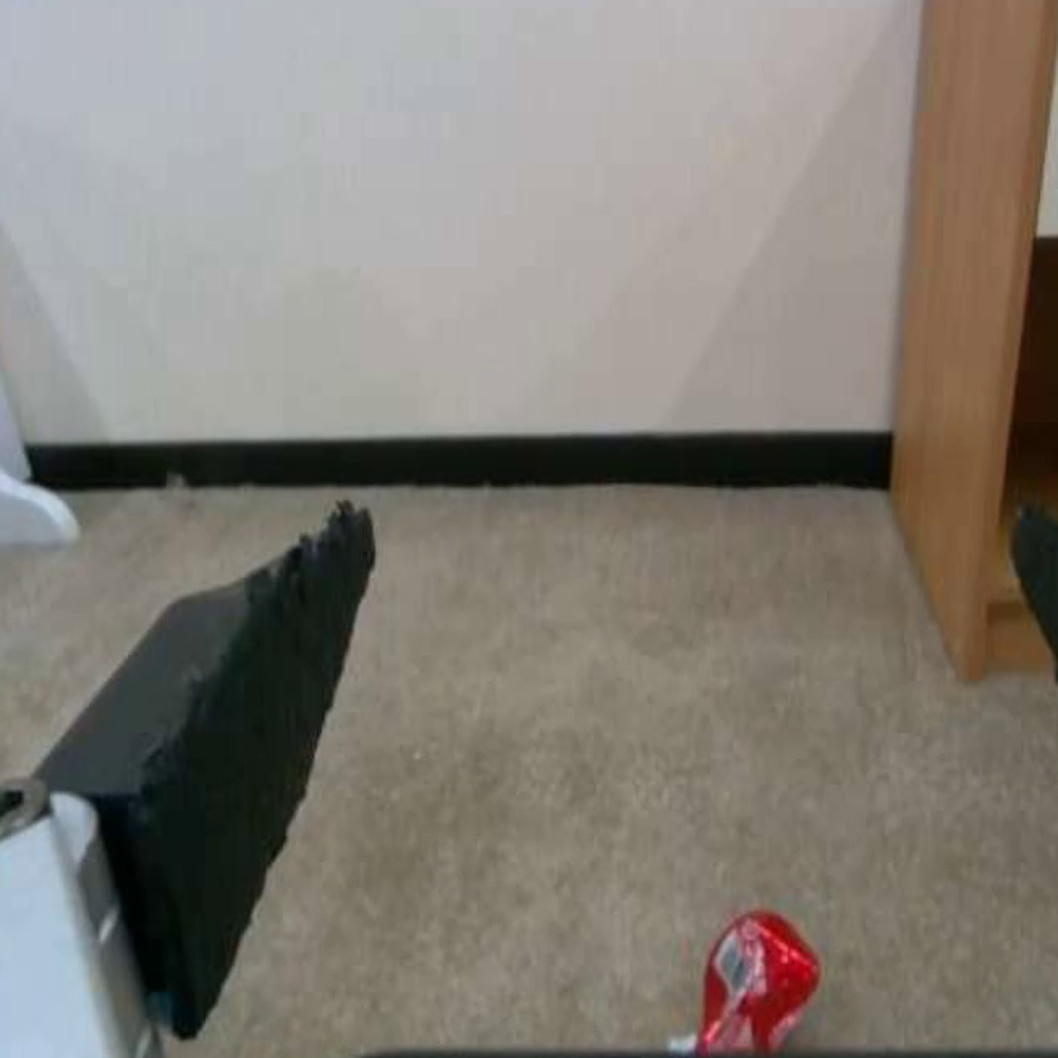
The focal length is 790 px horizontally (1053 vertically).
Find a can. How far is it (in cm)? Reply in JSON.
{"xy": [754, 977], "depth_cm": 40.5}
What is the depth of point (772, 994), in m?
0.398
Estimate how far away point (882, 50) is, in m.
0.788
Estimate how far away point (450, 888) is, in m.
0.528
